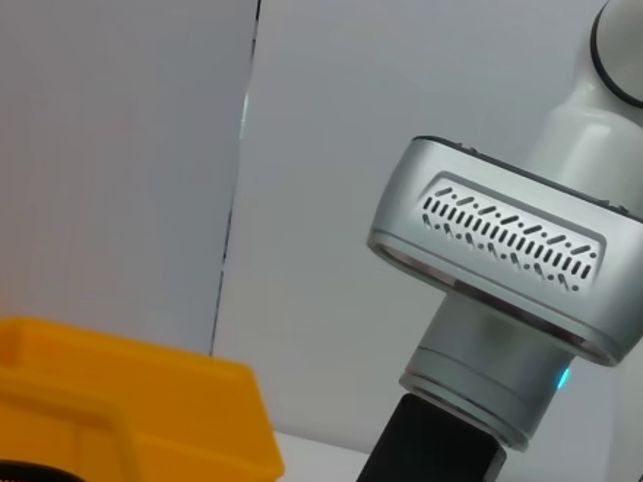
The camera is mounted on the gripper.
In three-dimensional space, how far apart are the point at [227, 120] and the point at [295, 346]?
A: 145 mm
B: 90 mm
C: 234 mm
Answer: C
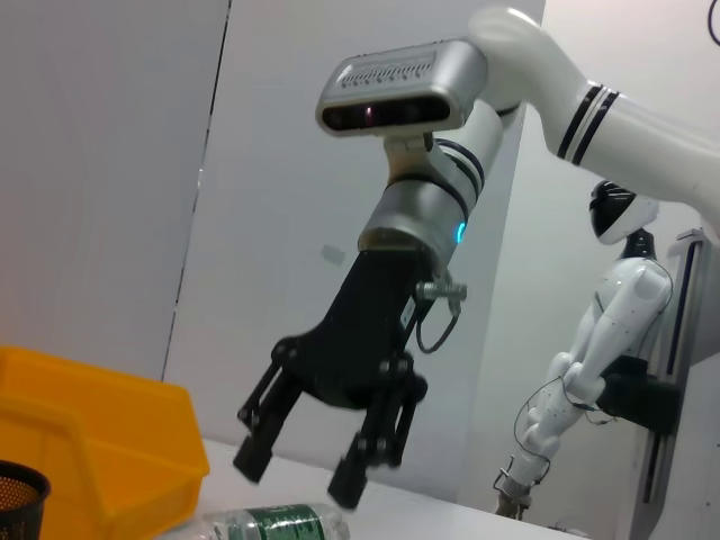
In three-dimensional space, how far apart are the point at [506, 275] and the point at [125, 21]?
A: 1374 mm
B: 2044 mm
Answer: B
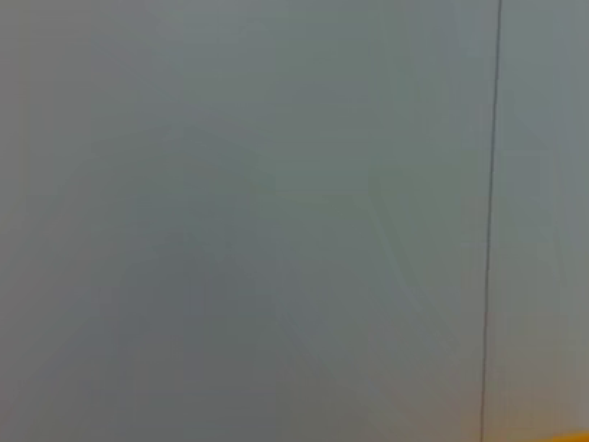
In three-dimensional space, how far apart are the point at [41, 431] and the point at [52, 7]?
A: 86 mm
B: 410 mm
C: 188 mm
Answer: C
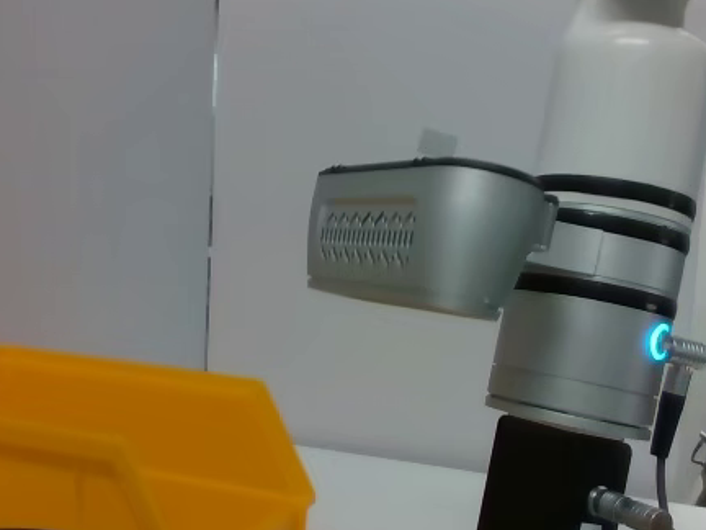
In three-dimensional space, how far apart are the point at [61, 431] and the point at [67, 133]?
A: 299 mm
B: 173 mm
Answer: A
